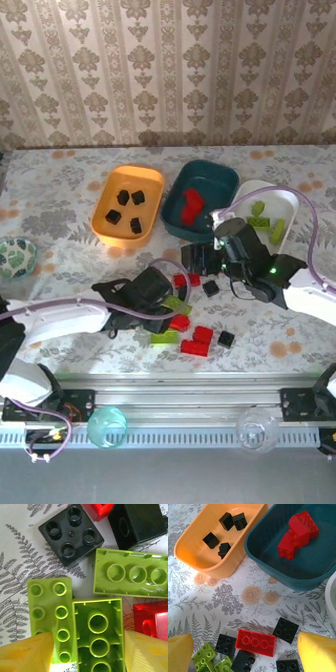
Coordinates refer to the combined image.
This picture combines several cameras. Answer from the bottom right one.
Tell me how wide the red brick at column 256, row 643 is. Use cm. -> The red brick at column 256, row 643: about 3.2 cm.
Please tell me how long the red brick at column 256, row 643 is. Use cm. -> Roughly 6.6 cm.
